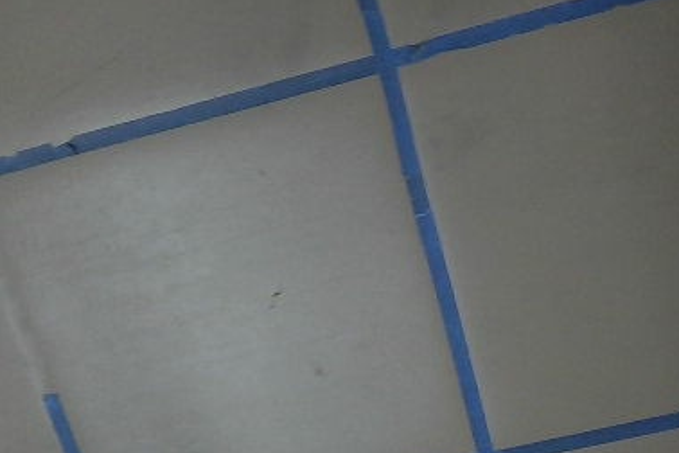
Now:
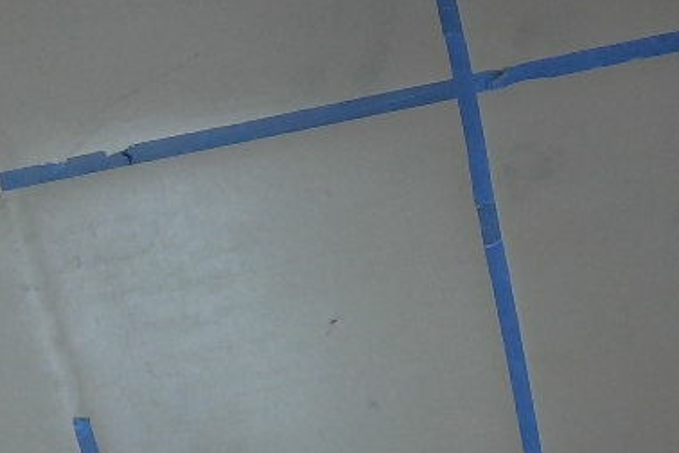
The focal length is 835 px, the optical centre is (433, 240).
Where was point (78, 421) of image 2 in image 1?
[47, 397]
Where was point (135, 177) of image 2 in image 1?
[81, 165]
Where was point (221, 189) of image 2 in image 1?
[162, 173]
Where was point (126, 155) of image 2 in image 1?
[71, 145]
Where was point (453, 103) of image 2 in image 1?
[375, 78]
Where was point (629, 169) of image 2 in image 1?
[551, 134]
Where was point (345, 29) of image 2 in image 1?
[266, 12]
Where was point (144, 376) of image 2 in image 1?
[105, 353]
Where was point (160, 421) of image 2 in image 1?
[124, 394]
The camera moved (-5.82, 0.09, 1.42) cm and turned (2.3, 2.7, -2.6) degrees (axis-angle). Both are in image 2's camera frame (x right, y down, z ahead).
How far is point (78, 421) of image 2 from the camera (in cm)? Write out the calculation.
Match in image 1: (47, 397)
Lens distortion: small
Corrected for the turn = (47, 397) rotated by (-2.3, -2.7, 2.6) degrees = (-13, 417)
Shift in x = -13 - 78 = -91 px
Pixels from centre = -13 - 433 = -446 px
Depth = (focal length * move right - pixels from centre * move ahead) / shift = (835 * (-5.82) - (-446) * 1.42) / (-91) = (-4859.7 - (-633.32)) / (-91) = -4226.38 / (-91) = 46.4 cm
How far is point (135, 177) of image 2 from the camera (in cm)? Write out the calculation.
Match in image 1: (81, 165)
Lens distortion: small
Corrected for the turn = (81, 165) rotated by (-2.3, -2.7, 2.6) degrees = (38, 180)
Shift in x = 38 - 135 = -97 px
Pixels from centre = 38 - 433 = -395 px
Depth = (focal length * move right - pixels from centre * move ahead) / shift = (835 * (-5.82) - (-395) * 1.42) / (-97) = (-4859.7 - (-560.9)) / (-97) = -4298.8 / (-97) = 44.3 cm
